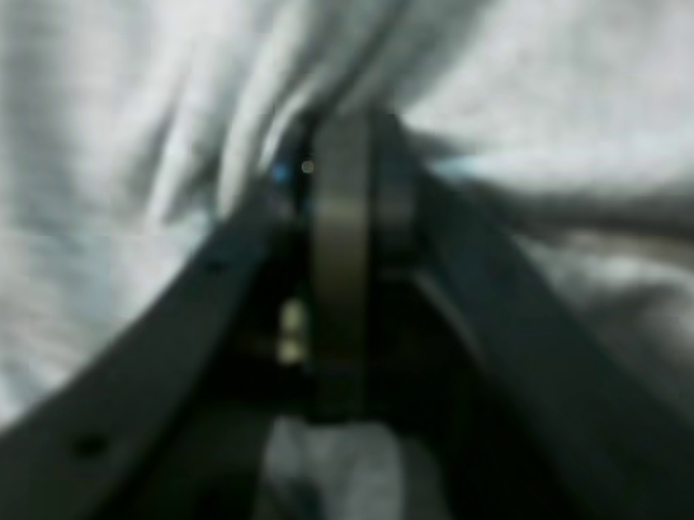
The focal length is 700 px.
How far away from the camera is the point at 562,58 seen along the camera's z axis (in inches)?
4.34

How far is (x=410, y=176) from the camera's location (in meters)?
0.10

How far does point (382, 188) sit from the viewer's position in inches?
3.74

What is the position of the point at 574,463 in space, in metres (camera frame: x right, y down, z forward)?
(0.019, 0.017, 0.058)

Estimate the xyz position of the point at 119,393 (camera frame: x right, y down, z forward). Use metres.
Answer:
(-0.021, 0.012, 0.067)

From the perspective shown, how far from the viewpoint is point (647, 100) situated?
106 millimetres

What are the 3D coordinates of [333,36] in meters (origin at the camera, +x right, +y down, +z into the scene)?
(-0.002, -0.039, 0.118)

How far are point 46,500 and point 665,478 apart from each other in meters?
0.05

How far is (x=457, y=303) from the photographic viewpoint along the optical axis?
0.08m

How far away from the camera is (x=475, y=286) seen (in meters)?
0.08

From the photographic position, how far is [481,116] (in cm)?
11.4

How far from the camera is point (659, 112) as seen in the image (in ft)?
0.34

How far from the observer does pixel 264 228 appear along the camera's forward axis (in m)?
0.09
